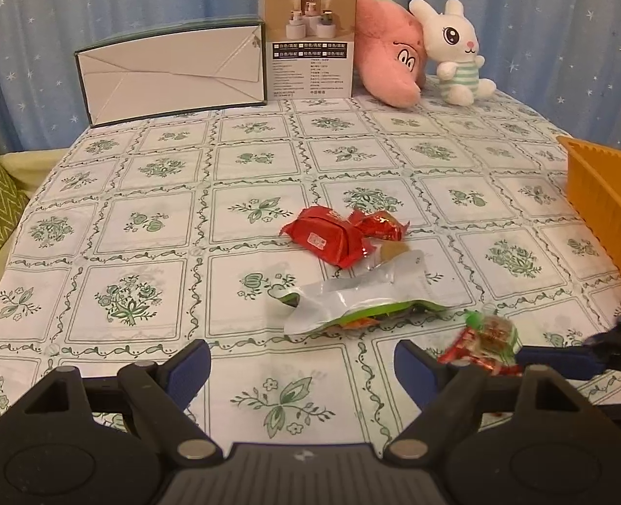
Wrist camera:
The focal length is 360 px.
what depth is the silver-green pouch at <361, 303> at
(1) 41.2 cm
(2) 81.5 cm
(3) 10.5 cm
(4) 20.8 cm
4
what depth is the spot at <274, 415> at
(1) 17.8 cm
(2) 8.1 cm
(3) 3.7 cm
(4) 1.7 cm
1
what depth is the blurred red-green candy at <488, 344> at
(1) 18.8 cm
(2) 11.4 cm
1
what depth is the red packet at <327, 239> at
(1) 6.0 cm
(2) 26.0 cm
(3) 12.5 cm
2
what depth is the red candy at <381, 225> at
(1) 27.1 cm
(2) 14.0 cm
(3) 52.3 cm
1
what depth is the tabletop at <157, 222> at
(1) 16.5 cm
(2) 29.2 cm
2
